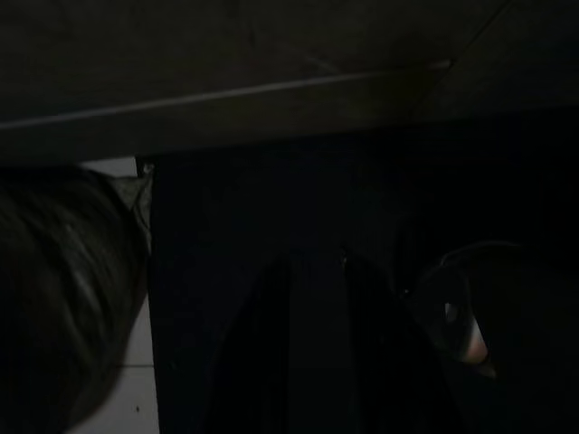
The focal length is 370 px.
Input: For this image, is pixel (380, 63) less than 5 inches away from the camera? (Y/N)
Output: N
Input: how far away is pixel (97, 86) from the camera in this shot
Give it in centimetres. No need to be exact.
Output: 28 centimetres
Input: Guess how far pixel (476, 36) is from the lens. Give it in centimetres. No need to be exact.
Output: 25 centimetres
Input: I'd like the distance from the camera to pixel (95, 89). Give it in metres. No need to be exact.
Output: 0.28 metres
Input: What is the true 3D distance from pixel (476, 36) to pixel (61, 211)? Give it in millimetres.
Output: 556 millimetres
